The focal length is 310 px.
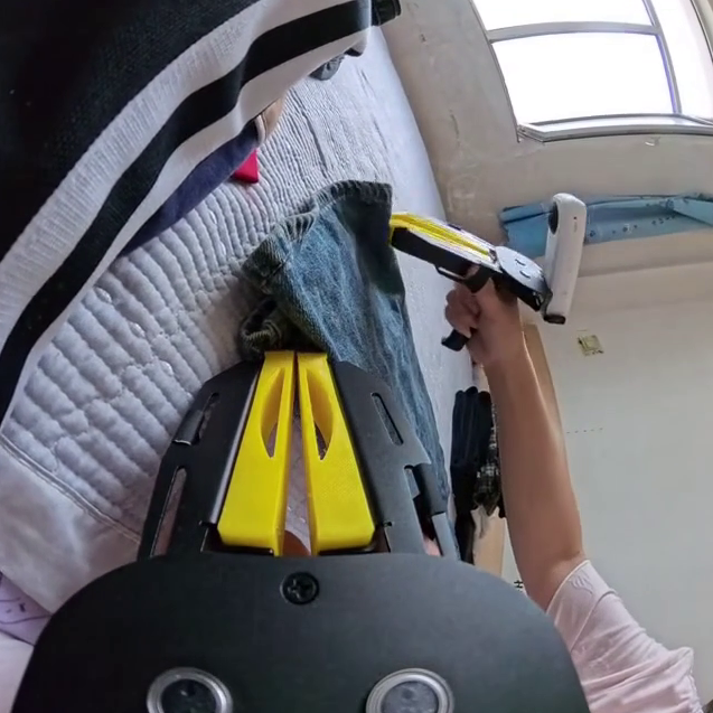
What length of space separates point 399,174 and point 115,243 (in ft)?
2.490

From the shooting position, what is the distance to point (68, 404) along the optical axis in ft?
0.233

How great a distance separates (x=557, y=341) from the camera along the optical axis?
196.1 centimetres

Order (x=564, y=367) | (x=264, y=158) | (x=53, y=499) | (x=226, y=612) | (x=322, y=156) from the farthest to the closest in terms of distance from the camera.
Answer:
(x=564, y=367), (x=322, y=156), (x=264, y=158), (x=53, y=499), (x=226, y=612)

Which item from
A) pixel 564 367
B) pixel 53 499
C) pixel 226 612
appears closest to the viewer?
pixel 226 612

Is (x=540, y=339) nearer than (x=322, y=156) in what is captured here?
No

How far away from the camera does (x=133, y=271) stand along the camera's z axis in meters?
0.094

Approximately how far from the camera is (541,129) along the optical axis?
1.243 m

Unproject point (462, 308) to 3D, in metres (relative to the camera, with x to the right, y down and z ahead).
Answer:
(0.113, -0.049, 0.324)

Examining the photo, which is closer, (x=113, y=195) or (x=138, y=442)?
(x=113, y=195)

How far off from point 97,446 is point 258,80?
0.122 meters

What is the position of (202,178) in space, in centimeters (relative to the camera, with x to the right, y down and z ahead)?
(-5.9, -7.1, 10.3)

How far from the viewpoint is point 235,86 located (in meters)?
0.054

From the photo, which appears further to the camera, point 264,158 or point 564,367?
point 564,367

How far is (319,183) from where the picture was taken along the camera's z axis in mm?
260

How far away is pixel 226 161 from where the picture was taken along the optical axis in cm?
11.2

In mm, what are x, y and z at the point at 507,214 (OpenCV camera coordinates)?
(975, -865, 1762)

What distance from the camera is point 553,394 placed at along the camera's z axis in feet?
5.597

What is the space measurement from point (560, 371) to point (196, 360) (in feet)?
7.113

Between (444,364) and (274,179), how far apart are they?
0.817 meters

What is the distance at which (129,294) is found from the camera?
9.3cm

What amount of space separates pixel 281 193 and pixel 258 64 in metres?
0.152

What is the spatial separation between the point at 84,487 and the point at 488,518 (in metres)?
1.391
